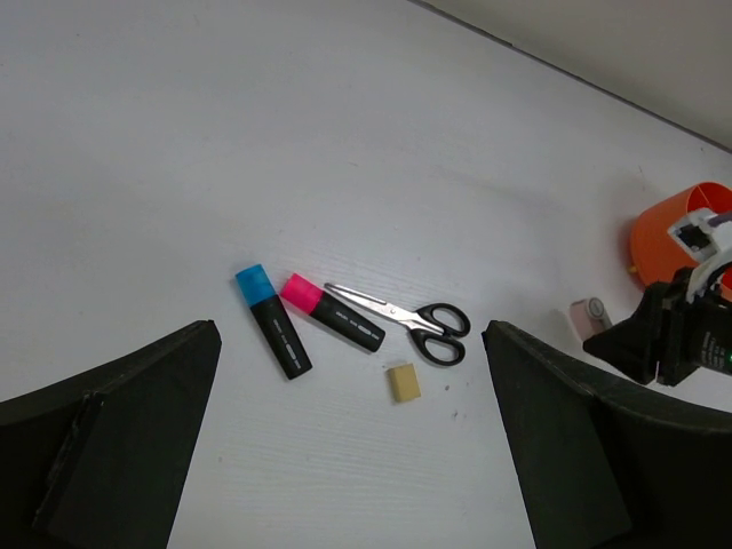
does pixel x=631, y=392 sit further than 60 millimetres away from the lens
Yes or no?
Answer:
Yes
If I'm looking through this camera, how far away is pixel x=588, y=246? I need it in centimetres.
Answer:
57.4 centimetres
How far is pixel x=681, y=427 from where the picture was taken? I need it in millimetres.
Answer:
61 millimetres
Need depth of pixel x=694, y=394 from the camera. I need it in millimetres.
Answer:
567 millimetres
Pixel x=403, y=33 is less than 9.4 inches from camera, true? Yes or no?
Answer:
No
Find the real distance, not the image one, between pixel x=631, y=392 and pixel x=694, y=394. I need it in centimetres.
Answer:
61.7 centimetres
